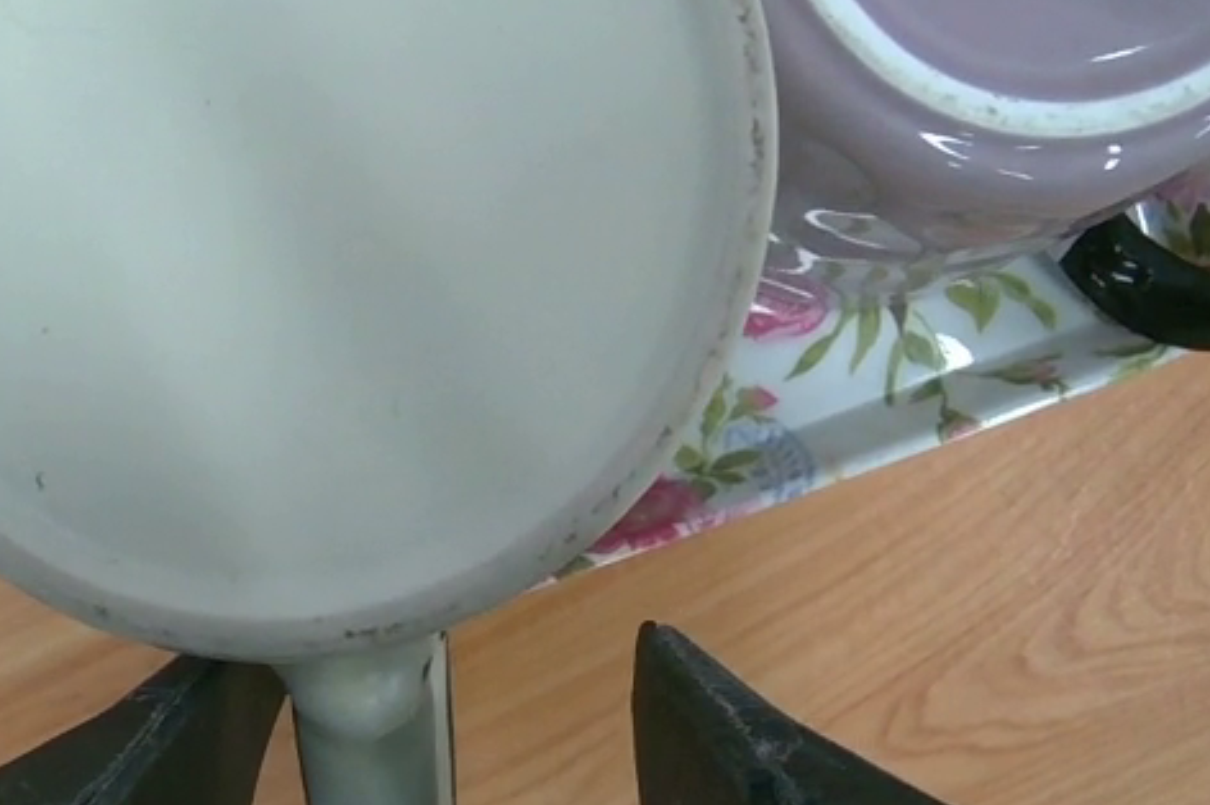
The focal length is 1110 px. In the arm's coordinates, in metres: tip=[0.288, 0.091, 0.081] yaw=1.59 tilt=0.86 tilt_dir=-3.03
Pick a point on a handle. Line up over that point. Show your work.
Handle: at (375, 790)
Spot straight below the gripper: (445, 648)
Error right in the image: about -0.005 m
Error up in the image: about -0.013 m
Image right, in the arm's axes = (cos(yaw), sin(yaw)) = (cos(1.59), sin(1.59)) = (-0.019, 1.000)
Image up, in the arm's axes = (-sin(yaw), cos(yaw)) = (-1.000, -0.019)
Move = error right * image right + error up * image up = -0.005 * (-0.019, 1.000) + (-0.013) * (-1.000, -0.019) = (0.013, -0.005) m
Goal = tip + move = (0.288, 0.091) + (0.013, -0.005) = (0.301, 0.086) m
Length of the move = sqrt(0.013^2 + (-0.005)^2) = 0.014 m
Lined up before moving (within 0.02 m)? 0.014 < 0.02, so yes
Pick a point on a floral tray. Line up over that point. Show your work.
Floral tray: at (939, 383)
Spot straight below the gripper: (445, 648)
Error right in the image: about 0.086 m
Error up in the image: about 0.042 m
Image right, in the arm's axes = (cos(yaw), sin(yaw)) = (cos(1.59), sin(1.59)) = (-0.019, 1.000)
Image up, in the arm's axes = (-sin(yaw), cos(yaw)) = (-1.000, -0.019)
Move = error right * image right + error up * image up = 0.086 * (-0.019, 1.000) + 0.042 * (-1.000, -0.019) = (-0.044, 0.085) m
Goal = tip + move = (0.288, 0.091) + (-0.044, 0.085) = (0.244, 0.176) m
Length of the move = sqrt((-0.044)^2 + 0.085^2) = 0.096 m
Lined up before moving (within 0.02 m)? 0.096 >= 0.02, so no
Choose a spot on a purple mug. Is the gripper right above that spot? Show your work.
Purple mug: at (1070, 24)
Spot straight below the gripper: (445, 648)
Error right in the image: about 0.072 m
Error up in the image: about 0.077 m
Image right, in the arm's axes = (cos(yaw), sin(yaw)) = (cos(1.59), sin(1.59)) = (-0.019, 1.000)
Image up, in the arm's axes = (-sin(yaw), cos(yaw)) = (-1.000, -0.019)
Move = error right * image right + error up * image up = 0.072 * (-0.019, 1.000) + 0.077 * (-1.000, -0.019) = (-0.078, 0.071) m
Goal = tip + move = (0.288, 0.091) + (-0.078, 0.071) = (0.210, 0.162) m
Length of the move = sqrt((-0.078)^2 + 0.071^2) = 0.105 m
Lined up (within 0.02 m)? 0.105 >= 0.02, so no
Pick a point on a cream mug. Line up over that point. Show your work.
Cream mug: at (275, 252)
Spot straight below the gripper: (445, 648)
Error right in the image: about -0.013 m
Error up in the image: about 0.044 m
Image right, in the arm's axes = (cos(yaw), sin(yaw)) = (cos(1.59), sin(1.59)) = (-0.019, 1.000)
Image up, in the arm's axes = (-sin(yaw), cos(yaw)) = (-1.000, -0.019)
Move = error right * image right + error up * image up = -0.013 * (-0.019, 1.000) + 0.044 * (-1.000, -0.019) = (-0.044, -0.014) m
Goal = tip + move = (0.288, 0.091) + (-0.044, -0.014) = (0.244, 0.077) m
Length of the move = sqrt((-0.044)^2 + (-0.014)^2) = 0.046 m
Lined up before moving (within 0.02 m)? 0.046 >= 0.02, so no
